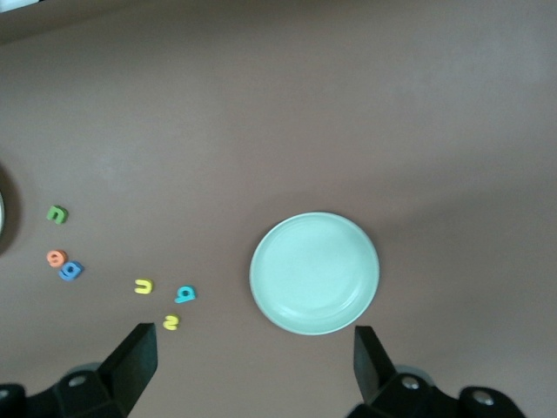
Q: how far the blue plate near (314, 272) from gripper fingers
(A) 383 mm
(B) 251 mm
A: A
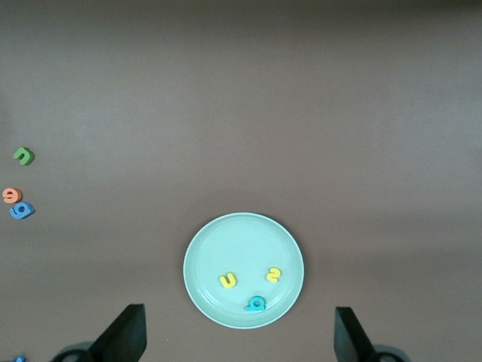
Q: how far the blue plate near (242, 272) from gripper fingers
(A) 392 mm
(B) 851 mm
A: A
